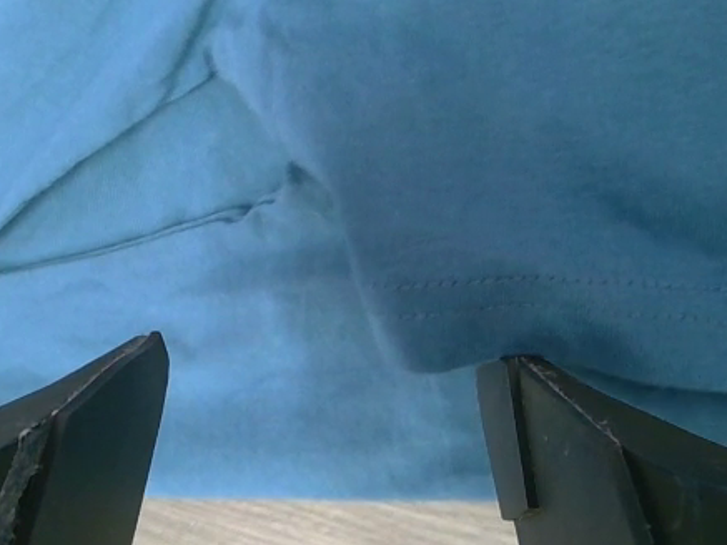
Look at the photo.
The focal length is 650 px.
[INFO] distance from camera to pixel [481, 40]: 140mm
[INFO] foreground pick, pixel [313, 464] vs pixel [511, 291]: pixel [511, 291]
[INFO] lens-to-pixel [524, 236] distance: 137mm
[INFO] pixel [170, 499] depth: 248mm
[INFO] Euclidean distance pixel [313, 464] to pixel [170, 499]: 89mm
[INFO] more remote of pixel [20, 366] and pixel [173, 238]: pixel [20, 366]
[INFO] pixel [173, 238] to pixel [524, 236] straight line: 118mm
